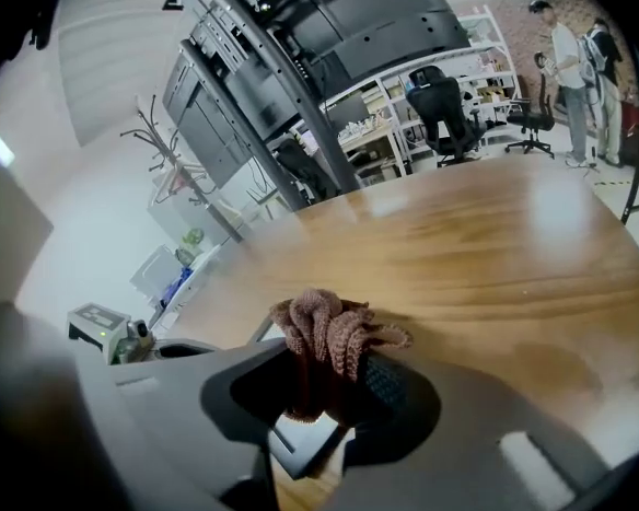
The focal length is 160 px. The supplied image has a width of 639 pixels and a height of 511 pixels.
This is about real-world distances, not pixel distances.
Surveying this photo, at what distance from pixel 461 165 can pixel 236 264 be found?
637 mm

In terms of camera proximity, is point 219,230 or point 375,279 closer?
point 375,279

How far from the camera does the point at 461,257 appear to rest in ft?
0.440

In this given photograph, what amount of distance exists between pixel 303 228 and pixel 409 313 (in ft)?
1.062

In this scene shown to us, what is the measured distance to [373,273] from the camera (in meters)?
0.187

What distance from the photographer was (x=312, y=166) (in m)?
1.238

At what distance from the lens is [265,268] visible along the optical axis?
357 mm

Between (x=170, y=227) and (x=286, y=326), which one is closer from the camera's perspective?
(x=286, y=326)

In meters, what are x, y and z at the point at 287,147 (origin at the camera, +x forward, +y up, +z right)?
(1.129, 0.831, -0.250)

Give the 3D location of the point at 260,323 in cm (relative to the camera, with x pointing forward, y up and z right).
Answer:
(22.7, -10.0, -8.7)

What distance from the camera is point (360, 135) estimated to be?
5.325ft

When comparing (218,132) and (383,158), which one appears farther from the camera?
(383,158)

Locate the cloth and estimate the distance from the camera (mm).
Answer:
(330,327), 81 mm

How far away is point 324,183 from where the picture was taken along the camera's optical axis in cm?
129.9

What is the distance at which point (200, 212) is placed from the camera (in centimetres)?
124.0

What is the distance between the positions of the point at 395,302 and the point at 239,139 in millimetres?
754

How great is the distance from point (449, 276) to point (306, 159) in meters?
1.321

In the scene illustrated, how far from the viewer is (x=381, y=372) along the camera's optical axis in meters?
0.063
